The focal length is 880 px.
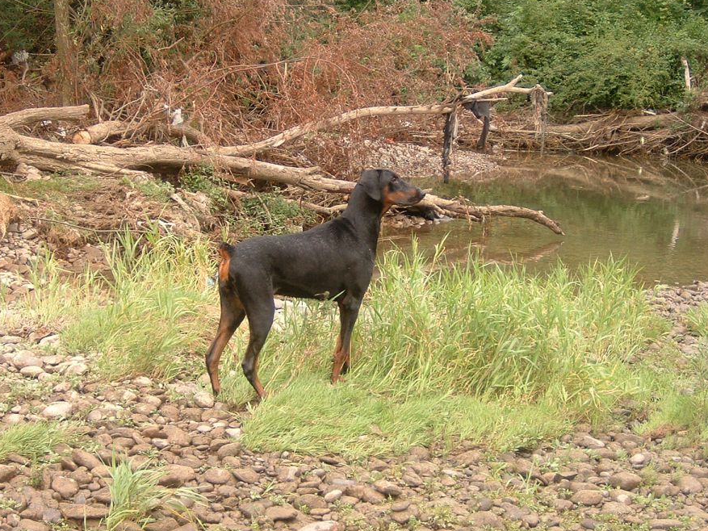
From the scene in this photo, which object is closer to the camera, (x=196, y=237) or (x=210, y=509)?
(x=210, y=509)

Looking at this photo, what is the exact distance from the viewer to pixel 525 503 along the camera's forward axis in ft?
14.3

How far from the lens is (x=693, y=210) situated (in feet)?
49.8

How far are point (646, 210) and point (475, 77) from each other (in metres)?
8.48

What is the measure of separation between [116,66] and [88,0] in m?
1.06

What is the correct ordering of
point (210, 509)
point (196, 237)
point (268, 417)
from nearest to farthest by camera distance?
point (210, 509) → point (268, 417) → point (196, 237)

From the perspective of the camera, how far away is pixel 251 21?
1339 centimetres

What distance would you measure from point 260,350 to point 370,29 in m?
10.1

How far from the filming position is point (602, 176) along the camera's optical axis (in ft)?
62.4

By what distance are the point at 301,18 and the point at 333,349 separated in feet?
32.0

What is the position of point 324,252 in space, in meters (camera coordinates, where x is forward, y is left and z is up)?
(5.33, 0.18, 0.08)

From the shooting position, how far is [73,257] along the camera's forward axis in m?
8.99

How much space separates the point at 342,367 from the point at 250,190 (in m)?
6.70

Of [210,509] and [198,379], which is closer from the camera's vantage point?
[210,509]

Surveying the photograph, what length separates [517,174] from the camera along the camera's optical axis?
18582 mm

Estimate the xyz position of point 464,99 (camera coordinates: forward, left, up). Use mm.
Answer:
(13085, -1633, 2450)

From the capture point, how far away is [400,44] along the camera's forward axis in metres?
15.2

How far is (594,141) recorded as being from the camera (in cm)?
2201

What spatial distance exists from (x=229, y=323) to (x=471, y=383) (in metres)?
1.63

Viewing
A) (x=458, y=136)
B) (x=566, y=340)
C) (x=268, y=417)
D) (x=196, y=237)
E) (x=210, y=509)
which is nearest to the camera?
(x=210, y=509)

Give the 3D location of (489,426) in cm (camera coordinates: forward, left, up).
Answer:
(512, -79, -93)

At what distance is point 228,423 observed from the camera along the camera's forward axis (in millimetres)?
4899

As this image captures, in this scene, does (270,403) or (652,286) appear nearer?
(270,403)
